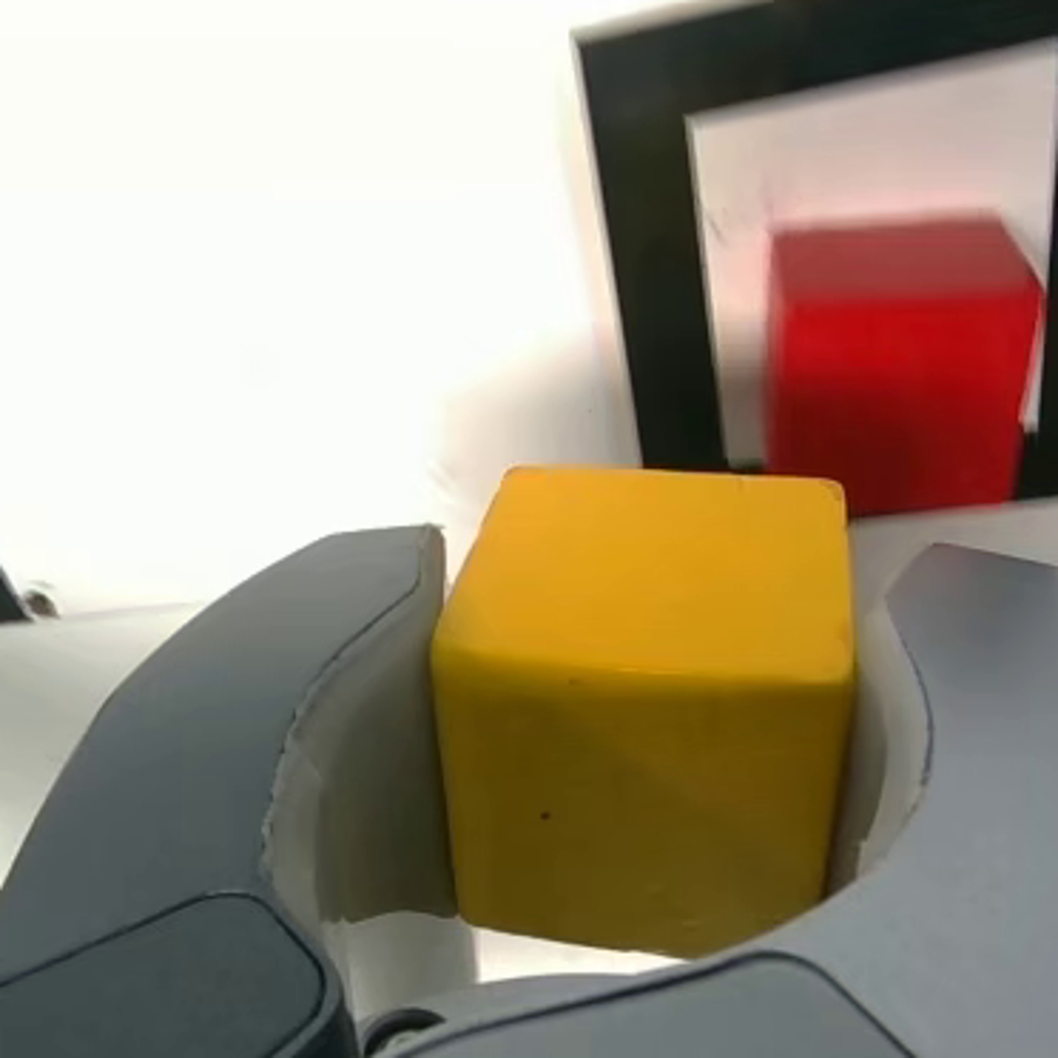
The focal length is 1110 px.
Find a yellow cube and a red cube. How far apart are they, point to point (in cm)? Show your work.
Yellow cube: pixel (615, 766), depth ~ 10.5 cm
Red cube: pixel (900, 319), depth ~ 17.4 cm
Difference across the image ~ 8.4 cm
Depth difference = 17.4 - 10.5 = 6.9 cm
Straight-line distance = sqrt(difference across the image**2 + depth difference**2) = sqrt(8.4**2 + 6.9**2) = 10.9 cm
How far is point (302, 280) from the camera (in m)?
0.231
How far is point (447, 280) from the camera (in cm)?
22.6
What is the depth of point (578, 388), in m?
0.235
